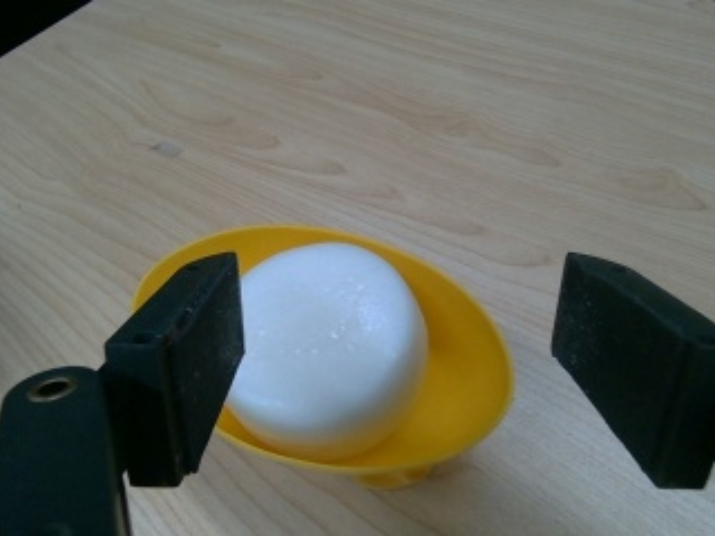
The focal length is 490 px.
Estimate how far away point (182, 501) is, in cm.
18.0
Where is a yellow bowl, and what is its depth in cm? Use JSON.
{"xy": [463, 400], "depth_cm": 14.4}
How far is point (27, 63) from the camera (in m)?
0.389
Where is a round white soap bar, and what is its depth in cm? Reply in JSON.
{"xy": [325, 385], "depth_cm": 13.1}
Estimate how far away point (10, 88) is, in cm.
37.0
